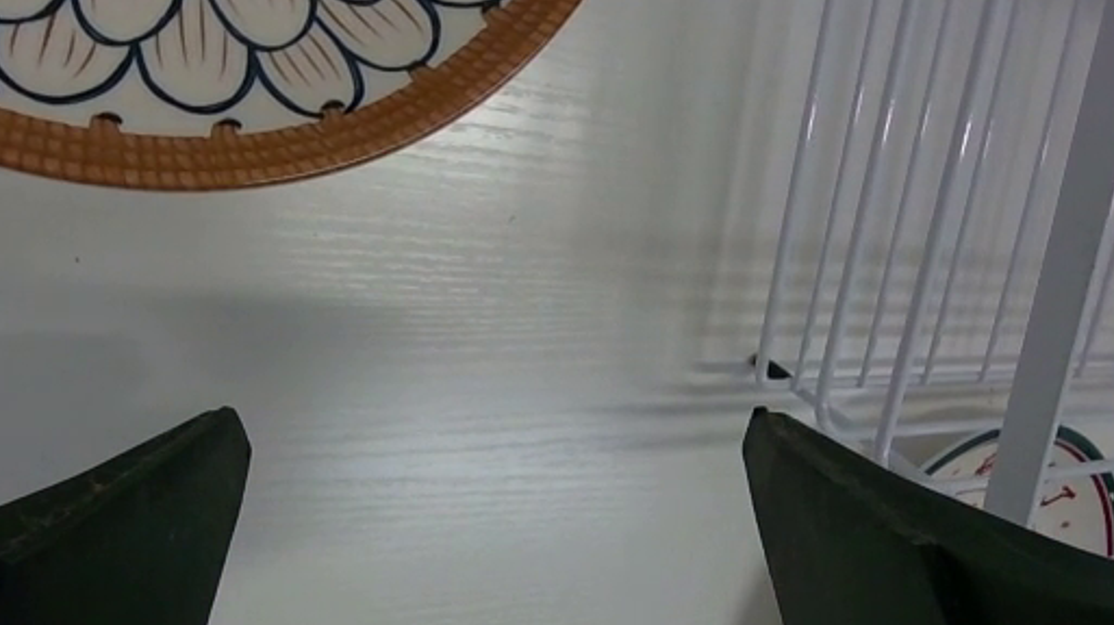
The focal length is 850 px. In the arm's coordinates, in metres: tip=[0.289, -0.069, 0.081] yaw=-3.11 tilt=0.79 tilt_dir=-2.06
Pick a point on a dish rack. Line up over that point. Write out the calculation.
Dish rack: pixel (995, 263)
Going straight down, the gripper lands at: (362, 341)
Offset right in the picture ≈ 0.248 m
Offset up in the picture ≈ 0.003 m
Picture right, in the arm's axes = (cos(yaw), sin(yaw)) = (cos(-3.11), sin(-3.11)) = (-1.000, -0.032)
Picture up, in the arm's axes = (-sin(yaw), cos(yaw)) = (0.032, -1.000)
Move = offset right × picture right + offset up × picture up = 0.248 × (-1.000, -0.032) + 0.003 × (0.032, -1.000) = (-0.248, -0.011) m
Goal = tip + move = (0.289, -0.069) + (-0.248, -0.011) = (0.041, -0.080) m
Length of the move = √((-0.248)² + (-0.011)²) = 0.248 m
Already lined up (within 0.02 m)? 0.248 ≥ 0.02, so no
